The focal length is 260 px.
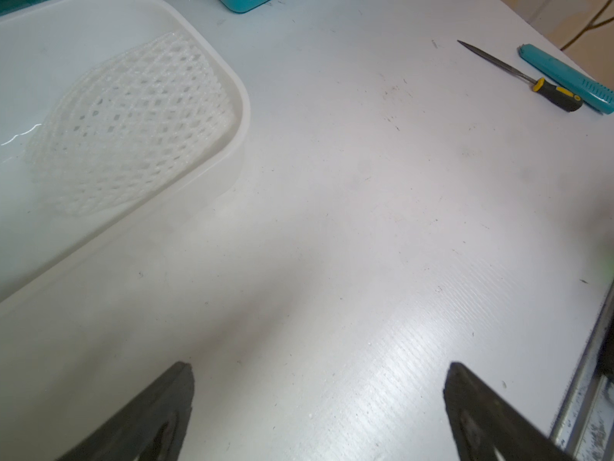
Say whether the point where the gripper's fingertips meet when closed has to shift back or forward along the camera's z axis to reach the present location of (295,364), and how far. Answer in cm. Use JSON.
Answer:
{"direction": "forward", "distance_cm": 10.2}

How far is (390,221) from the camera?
9.49 inches

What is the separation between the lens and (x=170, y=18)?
198mm

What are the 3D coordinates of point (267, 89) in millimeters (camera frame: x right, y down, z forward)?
(-40, -136, 268)

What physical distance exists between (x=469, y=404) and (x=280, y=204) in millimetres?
186

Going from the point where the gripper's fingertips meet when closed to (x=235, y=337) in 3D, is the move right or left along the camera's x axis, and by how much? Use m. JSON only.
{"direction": "left", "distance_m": 0.058}

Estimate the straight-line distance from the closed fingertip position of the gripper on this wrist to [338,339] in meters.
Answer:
0.117

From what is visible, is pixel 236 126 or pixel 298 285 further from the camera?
pixel 298 285

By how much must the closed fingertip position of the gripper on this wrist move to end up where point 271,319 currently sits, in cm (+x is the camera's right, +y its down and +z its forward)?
(-3.2, 1.5, 10.9)

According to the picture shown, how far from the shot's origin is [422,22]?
33.1cm

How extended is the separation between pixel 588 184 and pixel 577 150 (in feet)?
0.145

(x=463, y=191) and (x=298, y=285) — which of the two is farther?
(x=463, y=191)

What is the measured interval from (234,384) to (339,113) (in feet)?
0.819

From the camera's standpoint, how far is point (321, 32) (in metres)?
0.302

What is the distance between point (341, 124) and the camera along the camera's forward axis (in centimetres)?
26.6

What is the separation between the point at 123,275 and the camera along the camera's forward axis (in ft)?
0.659

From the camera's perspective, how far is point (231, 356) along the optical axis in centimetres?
19.4

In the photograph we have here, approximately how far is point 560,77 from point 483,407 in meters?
0.449

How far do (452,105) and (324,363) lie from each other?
11.80 inches

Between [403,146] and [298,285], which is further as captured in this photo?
[403,146]

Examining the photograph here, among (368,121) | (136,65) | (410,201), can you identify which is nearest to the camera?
(136,65)

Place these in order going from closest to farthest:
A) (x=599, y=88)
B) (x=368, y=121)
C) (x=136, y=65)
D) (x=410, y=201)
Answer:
(x=136, y=65) → (x=410, y=201) → (x=368, y=121) → (x=599, y=88)

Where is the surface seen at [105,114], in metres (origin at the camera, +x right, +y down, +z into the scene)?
(-0.128, -0.070, 0.171)

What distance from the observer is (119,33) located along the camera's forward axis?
213 millimetres

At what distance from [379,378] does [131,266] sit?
0.208 m

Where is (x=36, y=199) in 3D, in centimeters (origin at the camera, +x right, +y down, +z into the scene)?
(-20.6, -2.3, 20.7)

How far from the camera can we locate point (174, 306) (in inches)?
7.83
